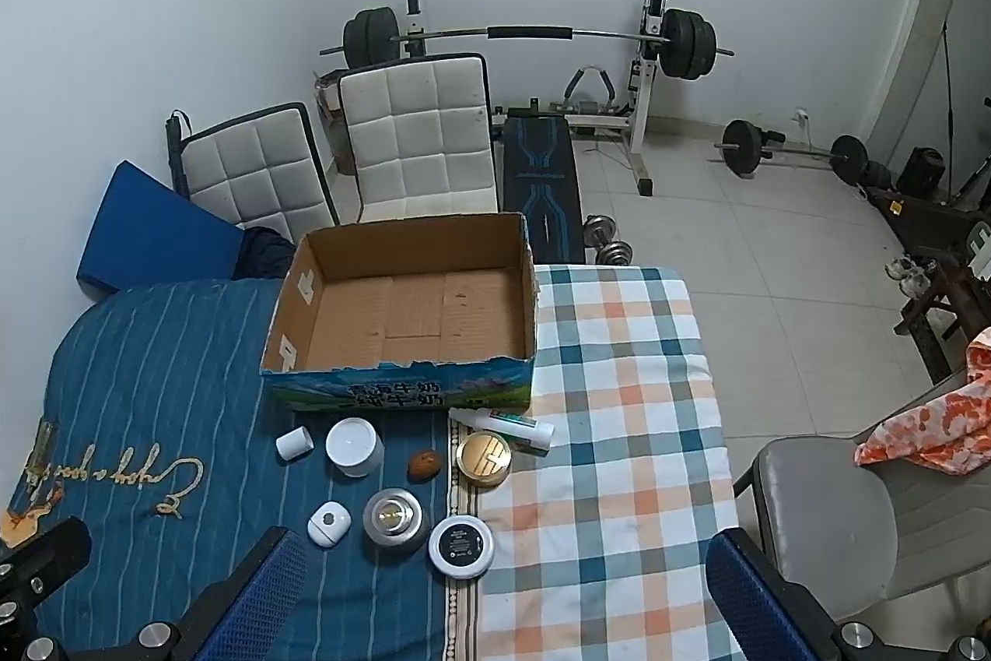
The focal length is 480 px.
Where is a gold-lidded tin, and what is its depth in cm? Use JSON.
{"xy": [484, 458], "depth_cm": 55.6}
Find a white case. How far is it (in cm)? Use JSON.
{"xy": [330, 524], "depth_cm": 52.9}
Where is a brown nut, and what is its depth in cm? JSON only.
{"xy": [424, 465], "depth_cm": 56.2}
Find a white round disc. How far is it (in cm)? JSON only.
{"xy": [462, 547], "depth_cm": 50.9}
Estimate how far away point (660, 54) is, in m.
1.54
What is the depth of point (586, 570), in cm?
51.1
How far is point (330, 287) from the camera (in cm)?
72.4
